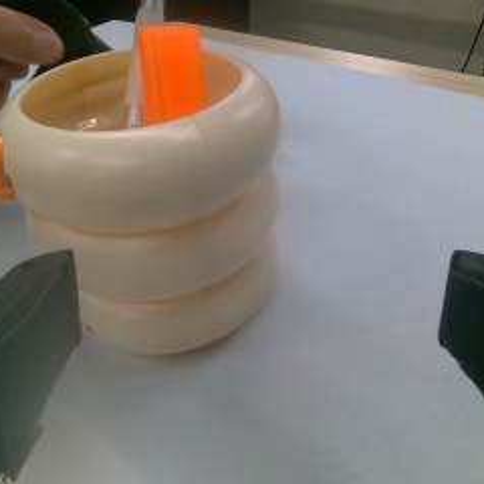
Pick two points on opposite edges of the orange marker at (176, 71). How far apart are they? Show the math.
Physical size: about 2.3 cm
Edges: (141, 75), (201, 69)
Apparent size = sqrt((201 - 141)^2 + (75 - 69)^2) = 60 px
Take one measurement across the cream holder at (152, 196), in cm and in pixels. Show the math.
Physical size: about 8.9 cm
Edges: (23, 202), (277, 202)
Apparent size = 277 - 23 = 254 px
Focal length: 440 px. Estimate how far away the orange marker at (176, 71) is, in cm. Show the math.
Distance = focal length * physical size / apparent size = 440 * 2.3 / 60 = 16.9 cm
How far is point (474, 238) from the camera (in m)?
0.223
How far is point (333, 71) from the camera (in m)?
0.408
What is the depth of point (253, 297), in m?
0.178
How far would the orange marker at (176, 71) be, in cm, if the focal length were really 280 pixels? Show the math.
Distance = focal length * physical size / apparent size = 280 * 2.3 / 60 = 10.7 cm
